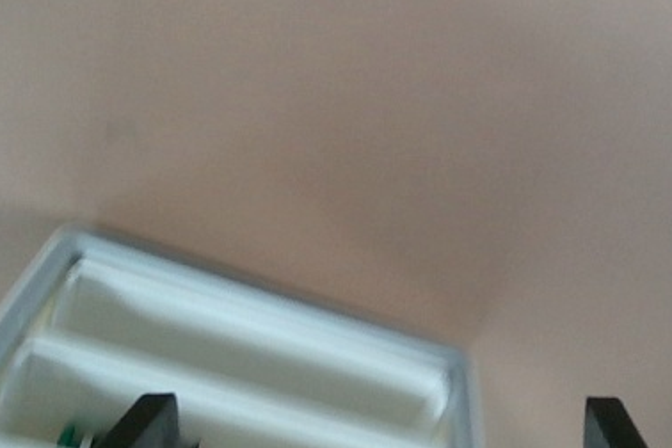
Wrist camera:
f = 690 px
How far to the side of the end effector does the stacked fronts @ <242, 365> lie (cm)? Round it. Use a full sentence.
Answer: Taken left-right from the claw, the stacked fronts @ <242, 365> are located 11 cm left.
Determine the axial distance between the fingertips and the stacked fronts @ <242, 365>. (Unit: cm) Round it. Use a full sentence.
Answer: Projected onto the approach axis, the distance from the fingertips to the stacked fronts @ <242, 365> comes to 29 cm.
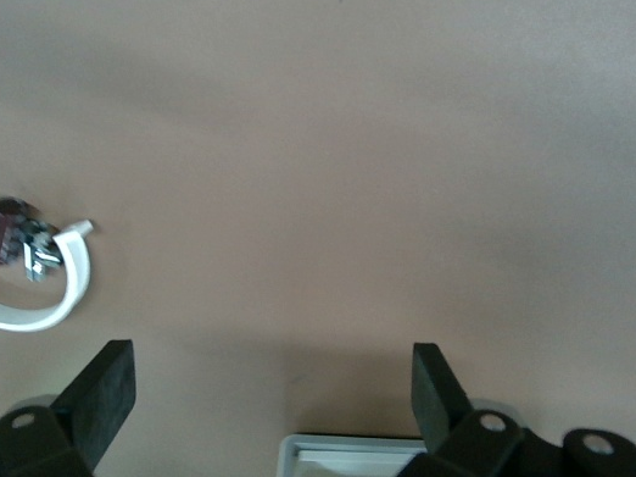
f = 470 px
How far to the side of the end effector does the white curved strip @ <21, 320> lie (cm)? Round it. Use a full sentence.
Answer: Taken left-right from the claw, the white curved strip @ <21, 320> is located 28 cm left.
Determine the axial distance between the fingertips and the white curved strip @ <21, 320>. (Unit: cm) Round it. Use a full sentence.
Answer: Projected onto the approach axis, the distance from the fingertips to the white curved strip @ <21, 320> comes to 32 cm.
